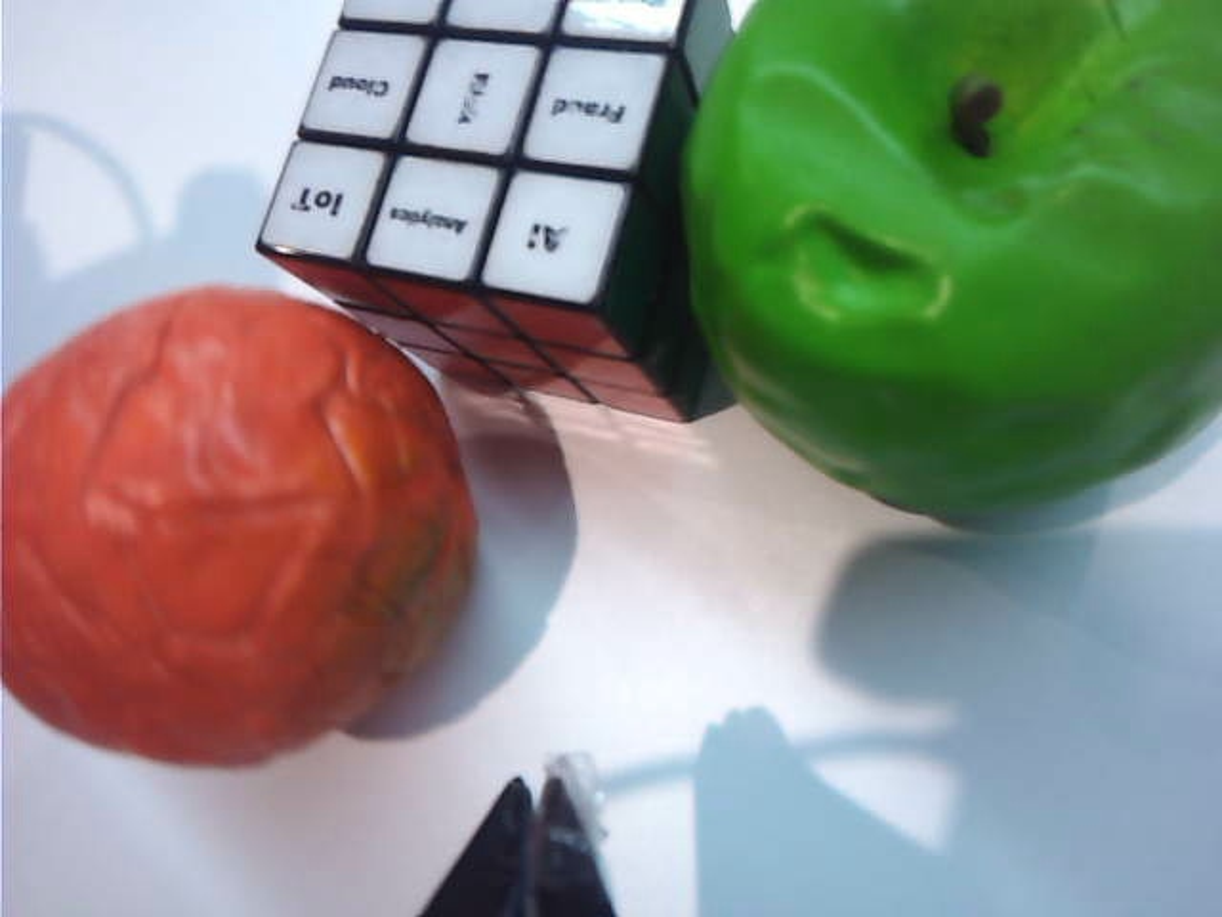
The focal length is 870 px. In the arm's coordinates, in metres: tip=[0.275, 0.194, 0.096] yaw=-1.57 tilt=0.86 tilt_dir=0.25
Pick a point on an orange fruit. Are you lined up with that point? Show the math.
Orange fruit: pixel (239, 516)
Going straight down, the gripper lands at: (672, 760)
Gap right in the image ~ -0.043 m
Gap up in the image ~ 0.032 m
Image right, in the arm's axes = (cos(yaw), sin(yaw)) = (cos(-1.57), sin(-1.57)) = (0.001, -1.000)
Image up, in the arm's axes = (-sin(yaw), cos(yaw)) = (1.000, 0.001)
Move = gap right * image right + gap up * image up = -0.043 * (0.001, -1.000) + 0.032 * (1.000, 0.001) = (0.032, 0.043) m
New position = tip + move = (0.275, 0.194) + (0.032, 0.043) = (0.307, 0.237) m
Length of the move = sqrt(0.032**2 + 0.043**2) = 0.054 m
Lined up (within 0.02 m)? 0.054 >= 0.02, so no
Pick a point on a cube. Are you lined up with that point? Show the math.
Cube: pixel (478, 195)
Going straight down, the gripper lands at: (672, 760)
Gap right in the image ~ -0.013 m
Gap up in the image ~ 0.077 m
Image right, in the arm's axes = (cos(yaw), sin(yaw)) = (cos(-1.57), sin(-1.57)) = (0.001, -1.000)
Image up, in the arm's axes = (-sin(yaw), cos(yaw)) = (1.000, 0.001)
Move = gap right * image right + gap up * image up = -0.013 * (0.001, -1.000) + 0.077 * (1.000, 0.001) = (0.077, 0.013) m
New position = tip + move = (0.275, 0.194) + (0.077, 0.013) = (0.352, 0.207) m
Length of the move = sqrt(0.077**2 + 0.013**2) = 0.078 m
Lined up (within 0.02 m)? 0.078 >= 0.02, so no
